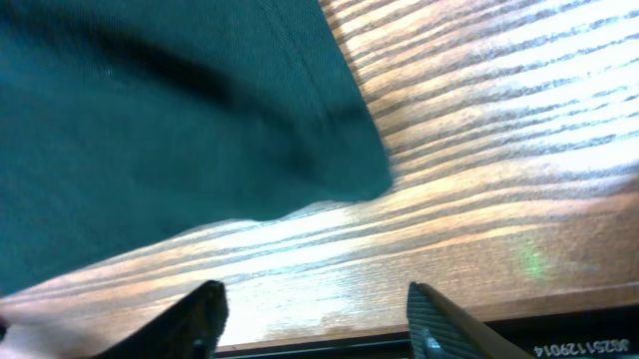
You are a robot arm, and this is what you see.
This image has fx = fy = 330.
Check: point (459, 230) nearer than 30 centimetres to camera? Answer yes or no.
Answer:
yes
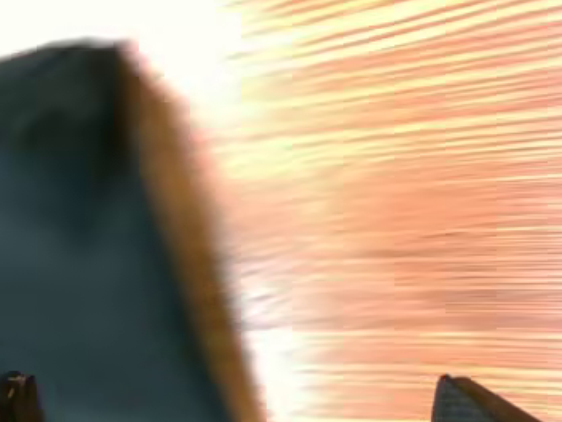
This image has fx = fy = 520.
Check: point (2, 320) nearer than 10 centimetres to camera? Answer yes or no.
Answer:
no
